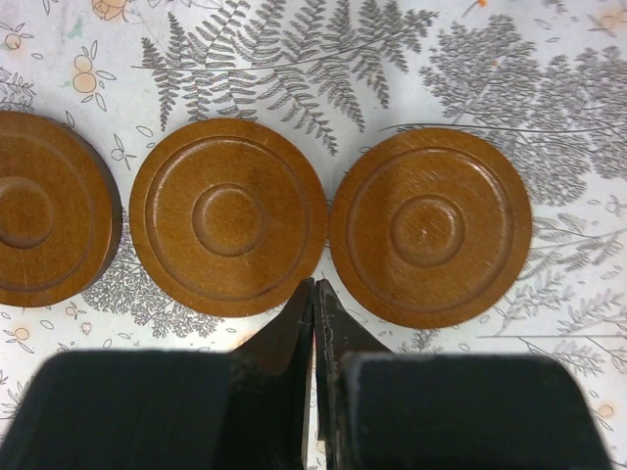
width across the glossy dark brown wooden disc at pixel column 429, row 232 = 10.7 centimeters
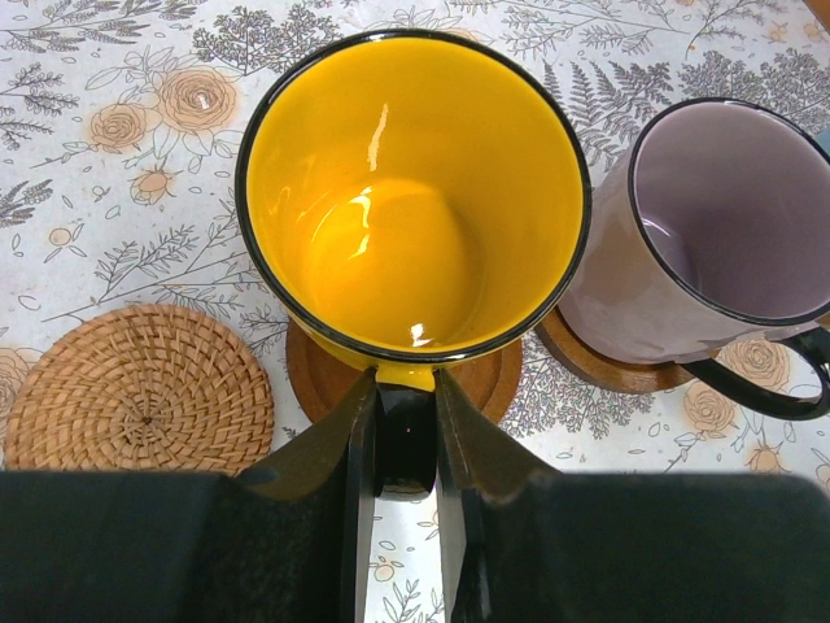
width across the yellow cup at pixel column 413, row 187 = 8.5 centimeters
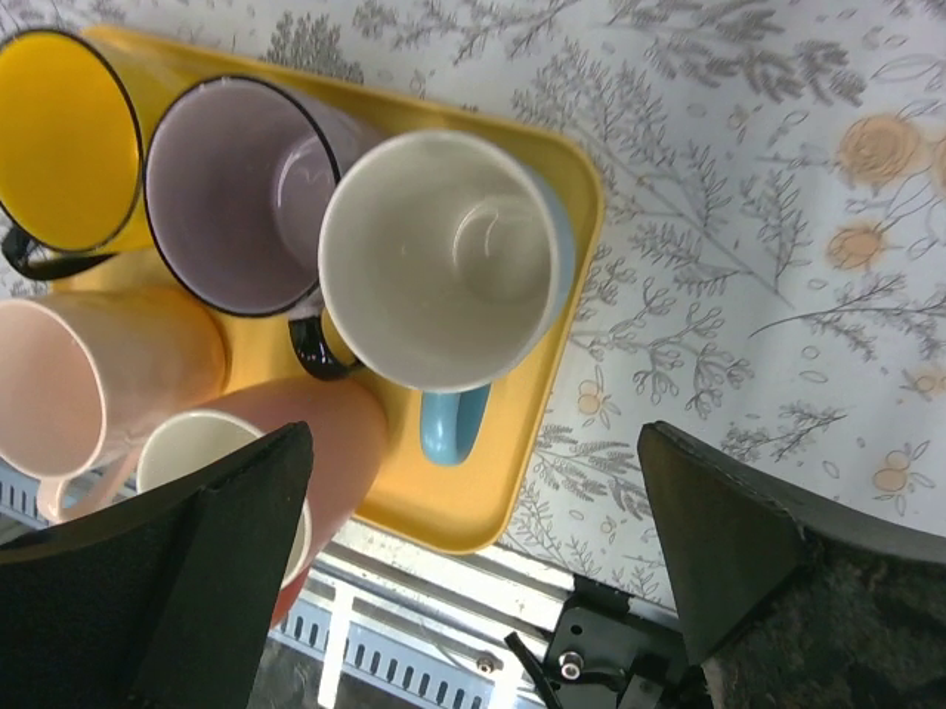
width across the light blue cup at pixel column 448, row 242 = 8.1 centimeters
